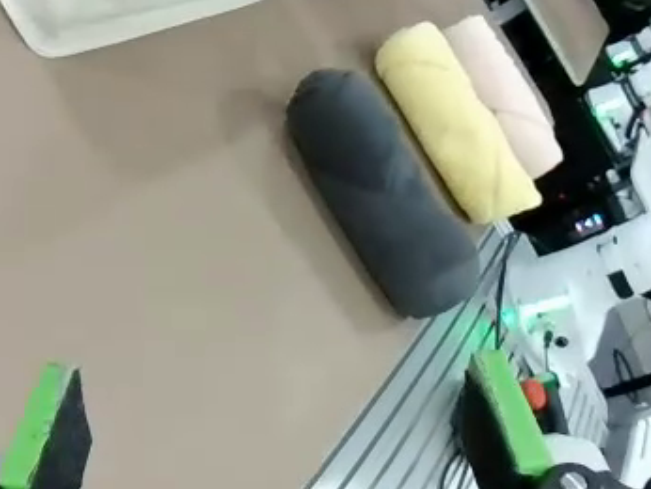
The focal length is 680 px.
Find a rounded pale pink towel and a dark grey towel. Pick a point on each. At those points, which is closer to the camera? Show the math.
Rounded pale pink towel: at (505, 91), depth ≈ 77.9 cm
Dark grey towel: at (409, 237), depth ≈ 49.5 cm
Compare the depths: 49.5 < 77.9
Closer: dark grey towel
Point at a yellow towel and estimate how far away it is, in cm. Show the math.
Position in the image: (460, 134)
Edge pixels: (398, 32), (509, 215)
Apparent span = √((509 - 398)² + (215 - 32)²) = 214 px
Physical span ≈ 21.4 cm
Depth = focal length · physical span / apparent span = 680 · 21.4 / 214 = 68.0 cm
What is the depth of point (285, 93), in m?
0.565
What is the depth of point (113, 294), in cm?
37.1
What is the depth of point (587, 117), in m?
1.812
